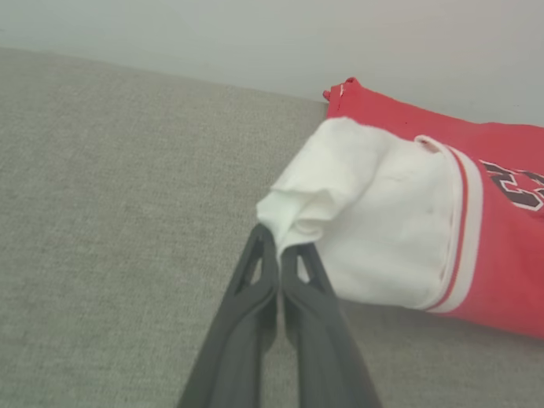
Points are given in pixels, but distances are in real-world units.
Find the distance between pixel (220, 130) and pixel (191, 284). Answer in a sentence. Answer: The distance of pixel (220, 130) from pixel (191, 284) is about 15 centimetres.
How much farther from the viewer is pixel (113, 44) than pixel (191, 284)? Answer in a sentence. Answer: Depth-wise, pixel (113, 44) exceeds pixel (191, 284) by 33 centimetres.
Estimate depth: pixel (362, 318). Answer in a sentence. Answer: The estimated depth of pixel (362, 318) from the camera is 20 centimetres.
